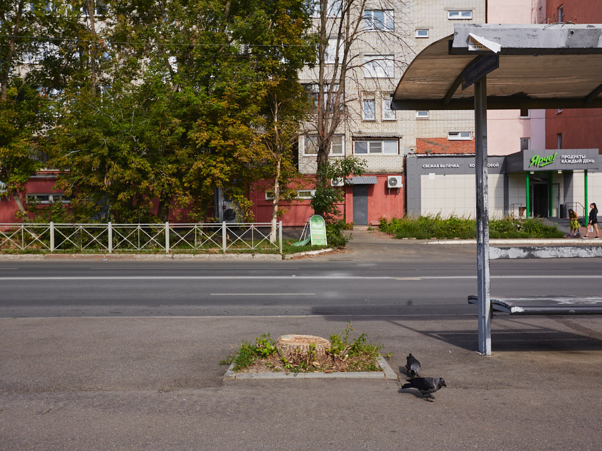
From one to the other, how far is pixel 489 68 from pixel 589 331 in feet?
13.2

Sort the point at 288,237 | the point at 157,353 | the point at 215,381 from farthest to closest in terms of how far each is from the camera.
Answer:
1. the point at 288,237
2. the point at 157,353
3. the point at 215,381

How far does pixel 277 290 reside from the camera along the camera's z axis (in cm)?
1152

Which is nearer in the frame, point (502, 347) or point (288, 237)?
point (502, 347)

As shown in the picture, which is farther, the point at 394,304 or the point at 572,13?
the point at 572,13

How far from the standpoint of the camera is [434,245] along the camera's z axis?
923 inches

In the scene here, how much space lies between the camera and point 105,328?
24.7 ft

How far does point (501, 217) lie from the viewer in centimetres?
3376

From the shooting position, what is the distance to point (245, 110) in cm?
2130

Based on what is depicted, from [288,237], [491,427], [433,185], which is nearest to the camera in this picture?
[491,427]

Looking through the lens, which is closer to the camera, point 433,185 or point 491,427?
point 491,427

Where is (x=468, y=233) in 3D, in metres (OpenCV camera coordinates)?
(7.93, 0.36, 25.59)

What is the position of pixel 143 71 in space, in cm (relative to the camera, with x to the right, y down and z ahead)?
(-657, -642, 2277)

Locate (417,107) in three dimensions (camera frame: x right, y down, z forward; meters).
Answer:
(1.68, -1.70, 7.78)

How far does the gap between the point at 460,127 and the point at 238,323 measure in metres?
33.0

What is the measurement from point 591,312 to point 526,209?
30210 mm

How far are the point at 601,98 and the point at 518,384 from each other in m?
4.77

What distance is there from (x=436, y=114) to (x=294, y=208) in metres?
13.0

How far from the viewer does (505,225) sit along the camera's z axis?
25907mm

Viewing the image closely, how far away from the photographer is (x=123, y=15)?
24377 mm

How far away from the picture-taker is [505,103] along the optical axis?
25.6ft

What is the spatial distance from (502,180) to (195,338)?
3128 cm

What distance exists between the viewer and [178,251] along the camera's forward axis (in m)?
20.5
